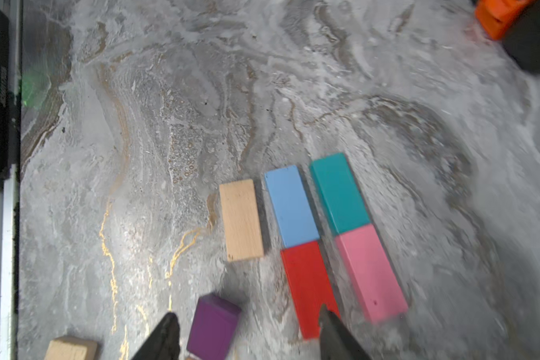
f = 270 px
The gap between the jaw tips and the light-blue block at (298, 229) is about 12 cm.
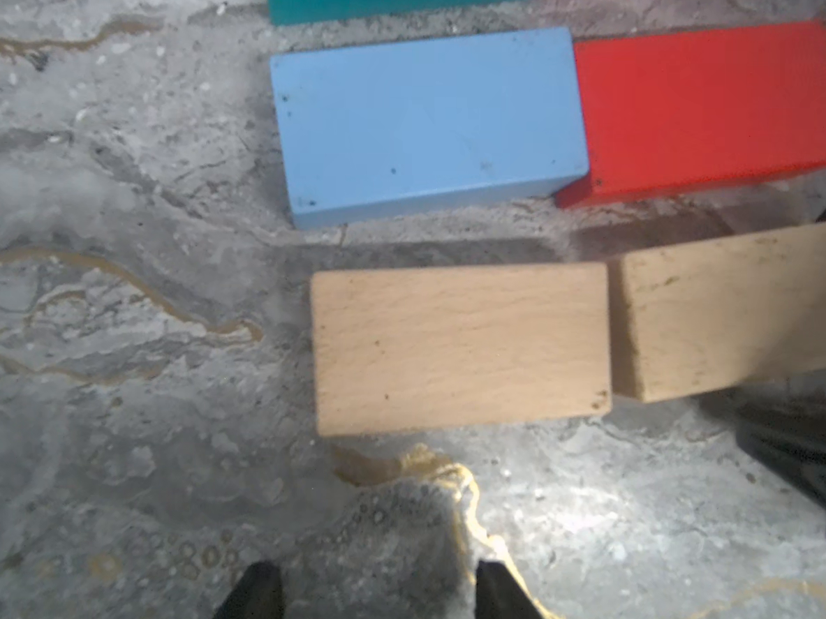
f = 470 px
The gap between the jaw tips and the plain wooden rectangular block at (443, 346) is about 5 cm.
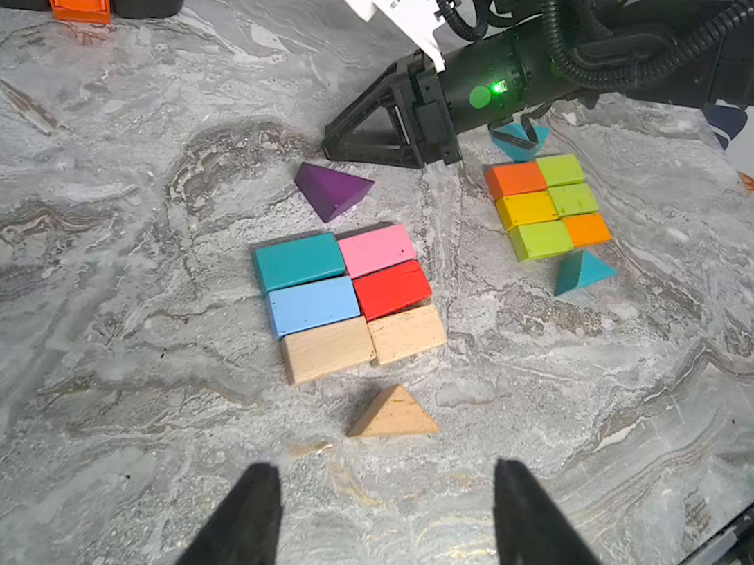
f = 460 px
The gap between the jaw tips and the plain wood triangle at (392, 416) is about 23 cm.
